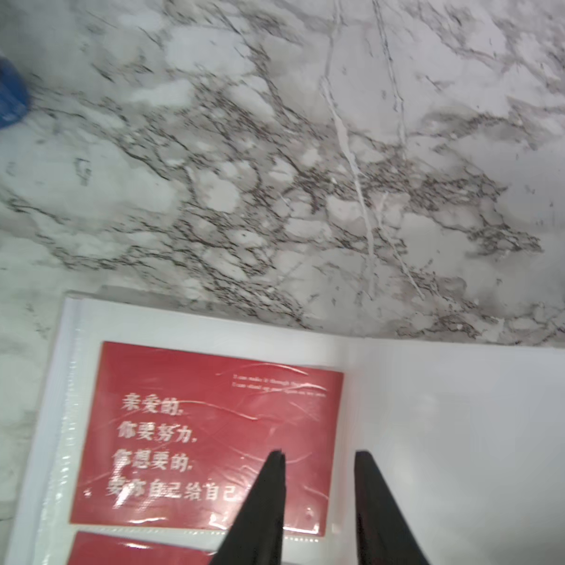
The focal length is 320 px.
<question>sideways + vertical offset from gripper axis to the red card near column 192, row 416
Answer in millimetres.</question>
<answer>Move 70 mm left and 56 mm down.</answer>
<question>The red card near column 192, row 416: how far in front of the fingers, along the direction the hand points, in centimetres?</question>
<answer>It's 6.9 cm.</answer>
